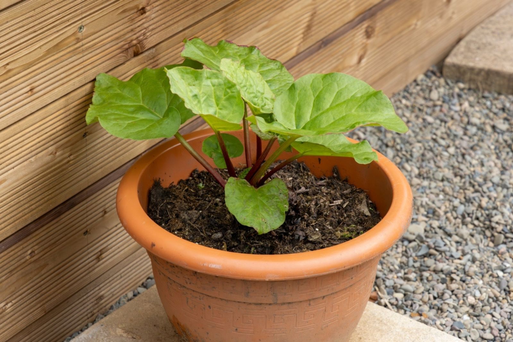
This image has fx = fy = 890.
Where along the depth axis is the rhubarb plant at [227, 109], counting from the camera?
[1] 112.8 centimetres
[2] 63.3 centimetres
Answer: [1]
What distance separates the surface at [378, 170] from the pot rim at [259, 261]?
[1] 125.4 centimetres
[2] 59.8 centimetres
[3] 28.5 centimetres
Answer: [3]
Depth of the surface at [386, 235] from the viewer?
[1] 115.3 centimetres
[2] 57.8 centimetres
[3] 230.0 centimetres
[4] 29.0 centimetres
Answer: [1]
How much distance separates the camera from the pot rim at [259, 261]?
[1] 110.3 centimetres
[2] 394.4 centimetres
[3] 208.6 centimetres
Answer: [1]
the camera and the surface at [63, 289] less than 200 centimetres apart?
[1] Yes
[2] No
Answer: [1]
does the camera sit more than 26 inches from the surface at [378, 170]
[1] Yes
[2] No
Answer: [1]
